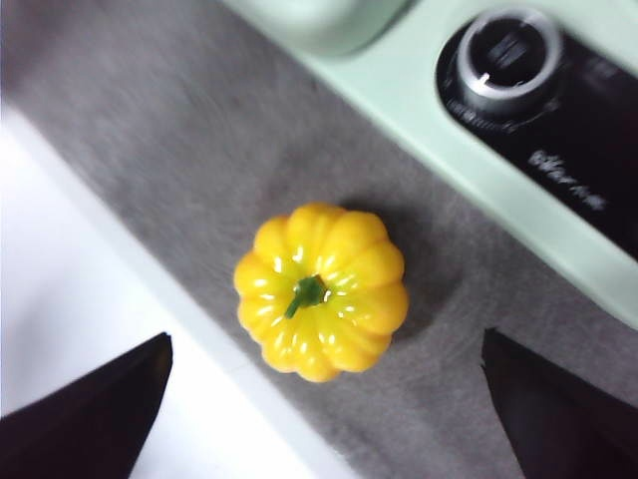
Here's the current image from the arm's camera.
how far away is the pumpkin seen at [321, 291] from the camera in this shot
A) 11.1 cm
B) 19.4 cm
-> B
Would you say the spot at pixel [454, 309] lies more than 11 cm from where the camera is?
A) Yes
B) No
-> A
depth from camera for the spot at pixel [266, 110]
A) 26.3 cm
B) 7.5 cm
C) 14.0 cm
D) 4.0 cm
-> A
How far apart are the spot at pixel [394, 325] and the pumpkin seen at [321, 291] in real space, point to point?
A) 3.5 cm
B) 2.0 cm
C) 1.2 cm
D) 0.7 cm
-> A
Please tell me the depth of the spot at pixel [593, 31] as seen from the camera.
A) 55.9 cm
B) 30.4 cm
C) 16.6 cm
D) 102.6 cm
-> C
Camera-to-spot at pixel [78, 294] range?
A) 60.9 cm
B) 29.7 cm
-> B
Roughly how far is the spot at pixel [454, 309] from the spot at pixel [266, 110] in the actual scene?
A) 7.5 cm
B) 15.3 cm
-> B
